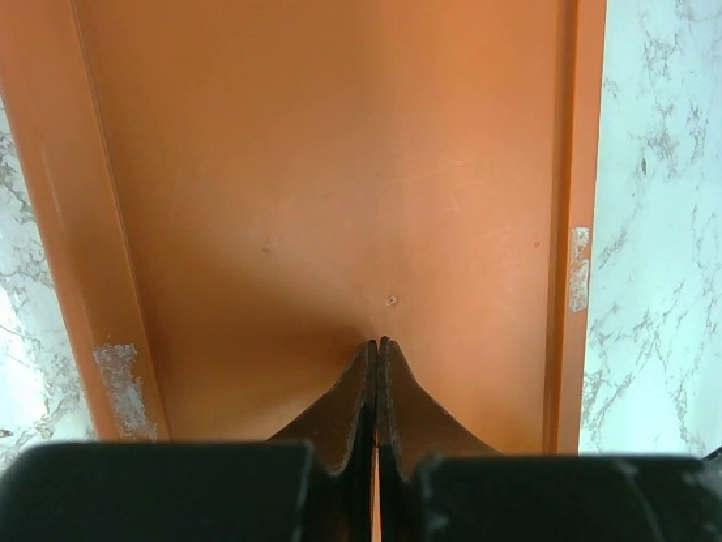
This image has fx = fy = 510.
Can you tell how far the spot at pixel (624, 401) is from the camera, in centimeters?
I'd say 47.0 centimeters.
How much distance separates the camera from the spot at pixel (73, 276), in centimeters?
It's roughly 11.2 centimeters from the lens.
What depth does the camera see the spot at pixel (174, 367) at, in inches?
5.1 inches from the camera.
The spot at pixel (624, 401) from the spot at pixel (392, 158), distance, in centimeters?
43.4 centimeters or so.
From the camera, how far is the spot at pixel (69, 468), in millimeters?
The camera is 33 millimeters from the spot at pixel (69, 468).
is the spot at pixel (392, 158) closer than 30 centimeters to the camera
yes
